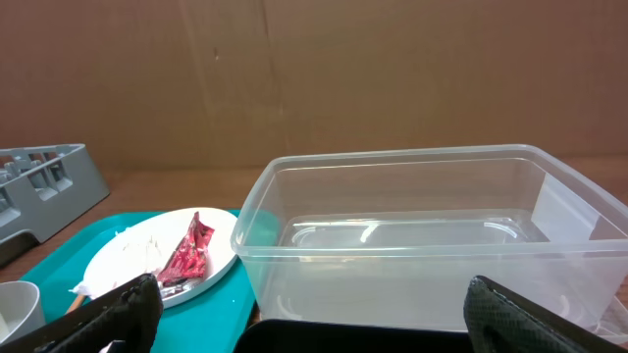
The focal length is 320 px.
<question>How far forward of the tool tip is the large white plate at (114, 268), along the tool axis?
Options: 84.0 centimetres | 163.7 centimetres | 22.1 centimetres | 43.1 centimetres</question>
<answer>22.1 centimetres</answer>
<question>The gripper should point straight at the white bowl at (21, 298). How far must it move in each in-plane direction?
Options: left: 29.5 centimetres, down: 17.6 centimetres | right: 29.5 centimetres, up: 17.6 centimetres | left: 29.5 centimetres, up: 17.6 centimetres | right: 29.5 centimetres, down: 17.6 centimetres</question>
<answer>left: 29.5 centimetres, down: 17.6 centimetres</answer>
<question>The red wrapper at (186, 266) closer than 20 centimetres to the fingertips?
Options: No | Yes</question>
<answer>No</answer>
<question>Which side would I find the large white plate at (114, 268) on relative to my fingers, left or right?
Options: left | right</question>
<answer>left</answer>
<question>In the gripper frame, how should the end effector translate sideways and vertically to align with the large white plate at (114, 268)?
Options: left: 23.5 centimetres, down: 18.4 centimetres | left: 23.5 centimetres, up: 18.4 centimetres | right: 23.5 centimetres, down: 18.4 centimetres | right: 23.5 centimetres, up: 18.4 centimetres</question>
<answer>left: 23.5 centimetres, down: 18.4 centimetres</answer>
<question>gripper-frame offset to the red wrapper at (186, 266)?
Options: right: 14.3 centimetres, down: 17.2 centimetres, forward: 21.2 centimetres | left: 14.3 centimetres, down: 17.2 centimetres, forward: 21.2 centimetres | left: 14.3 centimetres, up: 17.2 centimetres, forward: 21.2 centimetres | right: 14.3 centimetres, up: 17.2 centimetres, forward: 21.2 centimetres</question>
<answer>left: 14.3 centimetres, down: 17.2 centimetres, forward: 21.2 centimetres</answer>
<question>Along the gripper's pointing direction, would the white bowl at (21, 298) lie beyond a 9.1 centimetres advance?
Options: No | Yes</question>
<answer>Yes</answer>
